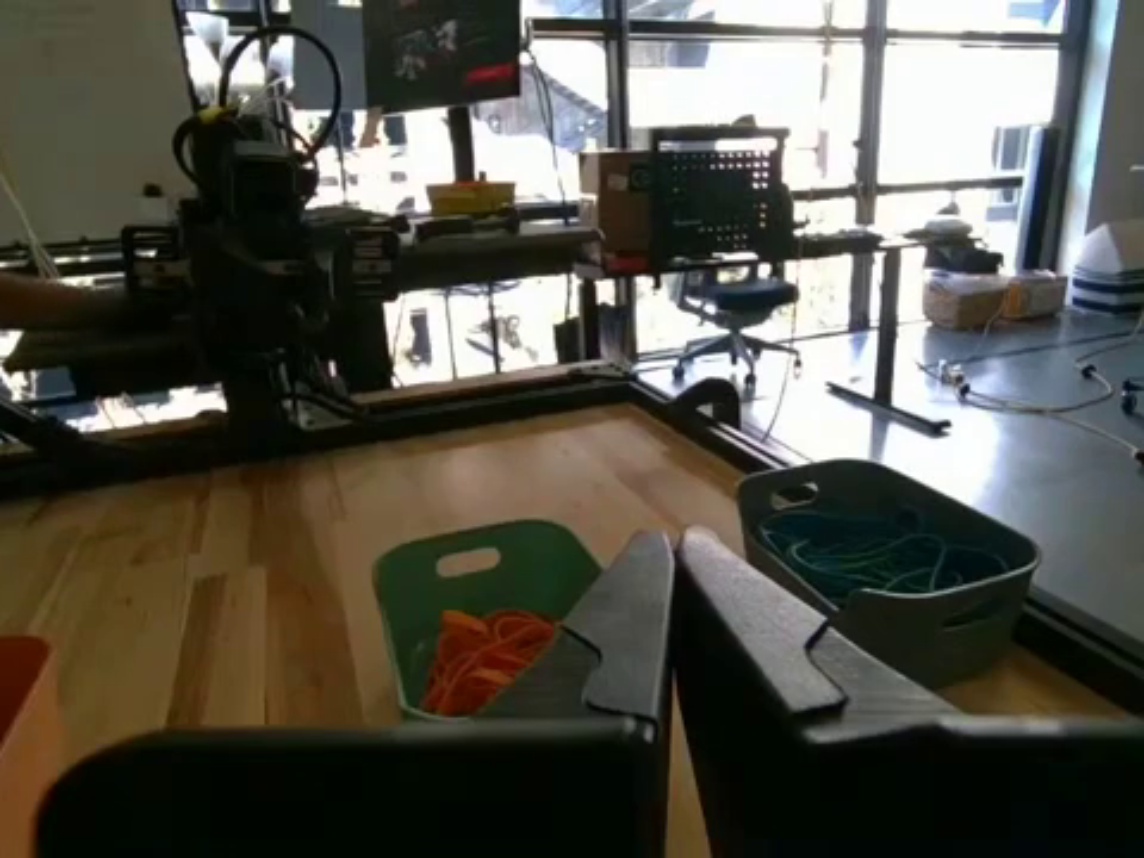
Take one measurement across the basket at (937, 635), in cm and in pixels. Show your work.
True span ≈ 15.7 cm
Edges: (740, 492), (1012, 629)
Apparent span = √((1012 − 740)² + (629 − 492)²) = 305 px
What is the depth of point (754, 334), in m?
3.985
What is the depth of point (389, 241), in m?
0.586
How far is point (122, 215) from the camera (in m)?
2.808
